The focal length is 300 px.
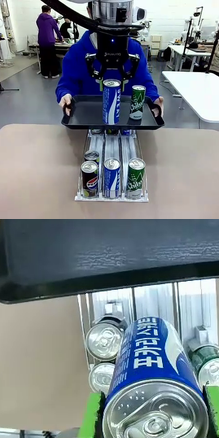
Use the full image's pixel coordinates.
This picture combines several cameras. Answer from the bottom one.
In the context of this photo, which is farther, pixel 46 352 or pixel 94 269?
pixel 46 352

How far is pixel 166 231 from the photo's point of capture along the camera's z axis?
0.327 m

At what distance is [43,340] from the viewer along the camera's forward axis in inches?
21.40

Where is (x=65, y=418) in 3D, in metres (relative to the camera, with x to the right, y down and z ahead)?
(-0.089, 0.178, 0.568)

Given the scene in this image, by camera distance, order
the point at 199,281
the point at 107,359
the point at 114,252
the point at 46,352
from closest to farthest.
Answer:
the point at 114,252, the point at 107,359, the point at 199,281, the point at 46,352

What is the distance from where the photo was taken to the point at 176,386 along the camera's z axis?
124 mm

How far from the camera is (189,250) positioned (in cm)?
32.8

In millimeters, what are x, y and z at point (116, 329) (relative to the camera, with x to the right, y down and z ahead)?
(10, 1, 394)

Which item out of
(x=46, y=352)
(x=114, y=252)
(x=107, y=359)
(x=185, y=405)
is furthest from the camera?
(x=46, y=352)

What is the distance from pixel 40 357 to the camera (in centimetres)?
55.0

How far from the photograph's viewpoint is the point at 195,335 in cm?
48.6

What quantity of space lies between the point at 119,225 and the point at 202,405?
0.264 m

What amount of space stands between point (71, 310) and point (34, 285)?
16.8 cm

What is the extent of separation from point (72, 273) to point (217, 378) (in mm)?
230

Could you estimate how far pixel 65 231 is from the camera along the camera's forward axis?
343 millimetres

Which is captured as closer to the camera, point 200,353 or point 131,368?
point 131,368

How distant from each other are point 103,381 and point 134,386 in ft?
0.937

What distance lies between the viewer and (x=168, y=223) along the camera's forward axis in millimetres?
324

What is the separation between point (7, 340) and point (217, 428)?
1.665 ft

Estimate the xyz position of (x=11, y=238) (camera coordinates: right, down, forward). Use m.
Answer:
(-0.127, -0.115, 0.353)

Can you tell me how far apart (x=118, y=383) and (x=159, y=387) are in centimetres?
2.0

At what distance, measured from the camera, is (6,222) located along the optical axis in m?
0.347

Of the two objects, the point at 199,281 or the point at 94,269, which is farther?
the point at 199,281
